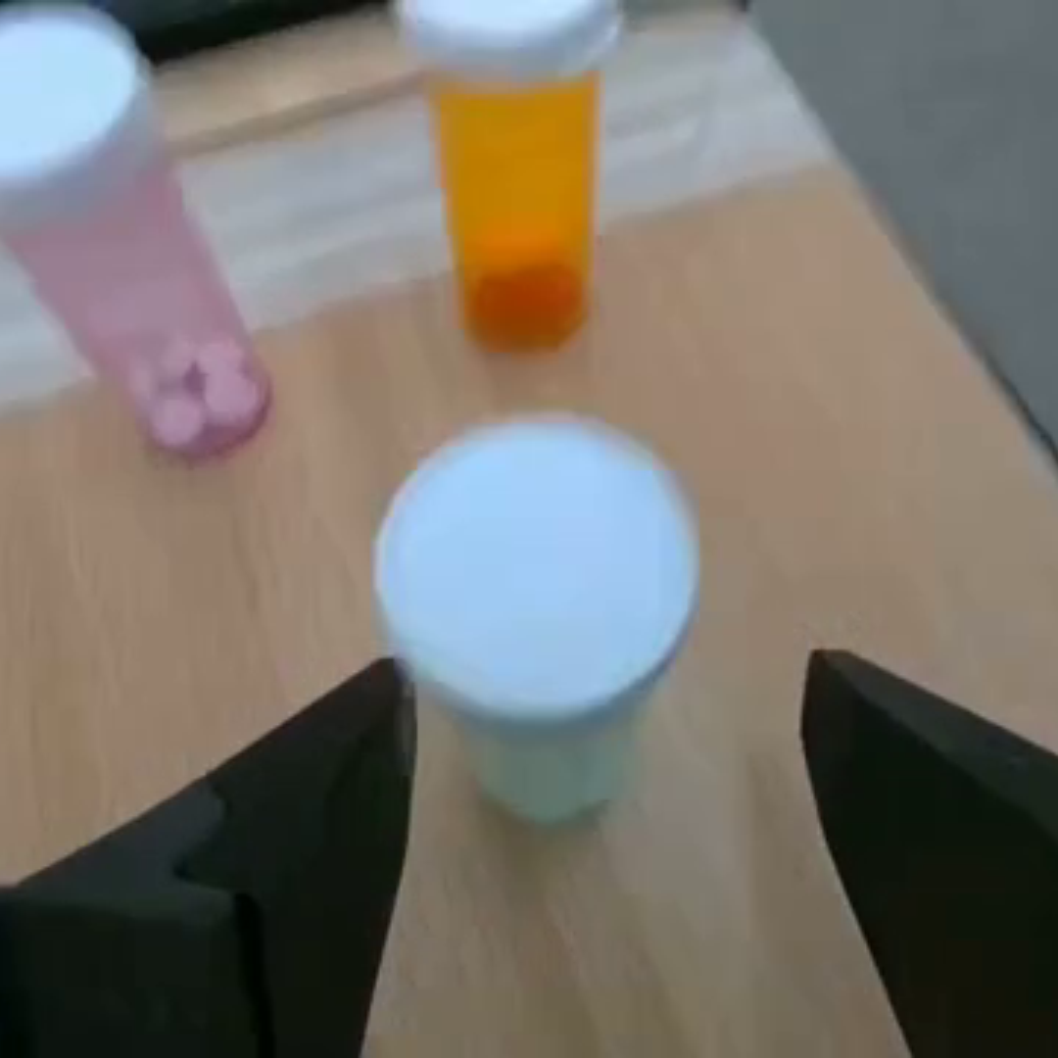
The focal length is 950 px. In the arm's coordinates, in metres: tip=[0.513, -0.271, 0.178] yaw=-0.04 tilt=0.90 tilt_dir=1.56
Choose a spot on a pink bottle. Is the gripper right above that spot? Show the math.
Pink bottle: pixel (30, 142)
Going straight down, the gripper lands at: (617, 692)
Offset right in the image ≈ -0.062 m
Offset up in the image ≈ 0.045 m
Image right, in the arm's axes = (cos(yaw), sin(yaw)) = (cos(-0.04), sin(-0.04)) = (0.999, -0.040)
Image up, in the arm's axes = (-sin(yaw), cos(yaw)) = (0.040, 0.999)
Move = offset right · image right + offset up · image up = -0.062 · (0.999, -0.040) + 0.045 · (0.040, 0.999) = (-0.060, 0.047) m
Target = tip + move = (0.513, -0.271) + (-0.060, 0.047) = (0.453, -0.224) m
Distance to move = √((-0.060)² + 0.047²) = 0.076 m
Lined up (within 0.02 m)? 0.076 ≥ 0.02, so no
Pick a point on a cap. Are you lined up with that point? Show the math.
Cap: pixel (533, 548)
Going straight down, the gripper lands at: (617, 692)
Offset right in the image ≈ -0.009 m
Offset up in the image ≈ -0.003 m
Image right, in the arm's axes = (cos(yaw), sin(yaw)) = (cos(-0.04), sin(-0.04)) = (0.999, -0.040)
Image up, in the arm's axes = (-sin(yaw), cos(yaw)) = (0.040, 0.999)
Move = offset right · image right + offset up · image up = -0.009 · (0.999, -0.040) + (-0.003) · (0.040, 0.999) = (-0.009, -0.003) m
Target = tip + move = (0.513, -0.271) + (-0.009, -0.003) = (0.504, -0.274) m
Distance to move = √((-0.009)² + (-0.003)²) = 0.009 m
Lined up (within 0.02 m)? 0.009 < 0.02, so yes
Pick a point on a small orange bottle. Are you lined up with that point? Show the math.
Small orange bottle: pixel (515, 54)
Going straight down, the gripper lands at: (617, 692)
Offset right in the image ≈ -0.011 m
Offset up in the image ≈ 0.060 m
Image right, in the arm's axes = (cos(yaw), sin(yaw)) = (cos(-0.04), sin(-0.04)) = (0.999, -0.040)
Image up, in the arm's axes = (-sin(yaw), cos(yaw)) = (0.040, 0.999)
Move = offset right · image right + offset up · image up = -0.011 · (0.999, -0.040) + 0.060 · (0.040, 0.999) = (-0.009, 0.060) m
Target = tip + move = (0.513, -0.271) + (-0.009, 0.060) = (0.504, -0.211) m
Distance to move = √((-0.009)² + 0.060²) = 0.061 m
Lined up (within 0.02 m)? 0.061 ≥ 0.02, so no
